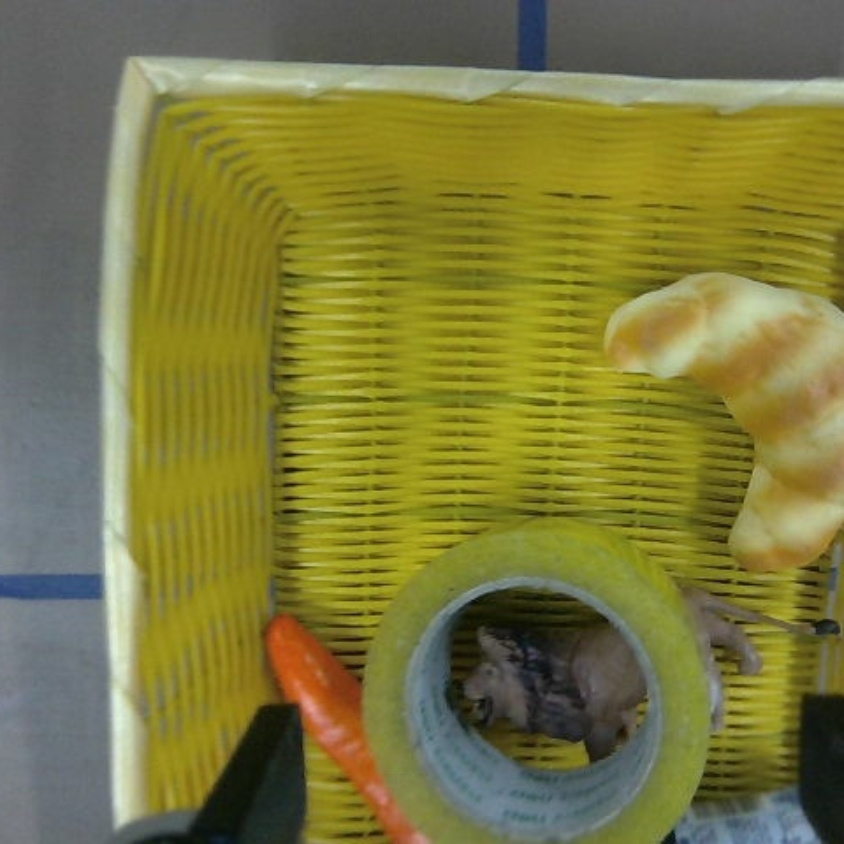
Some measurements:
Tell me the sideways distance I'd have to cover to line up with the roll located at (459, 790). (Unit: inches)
Left 0.8 in
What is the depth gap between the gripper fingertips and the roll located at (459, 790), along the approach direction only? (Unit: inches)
3.8 in
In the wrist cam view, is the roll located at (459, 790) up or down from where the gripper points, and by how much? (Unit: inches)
Down 2.8 in
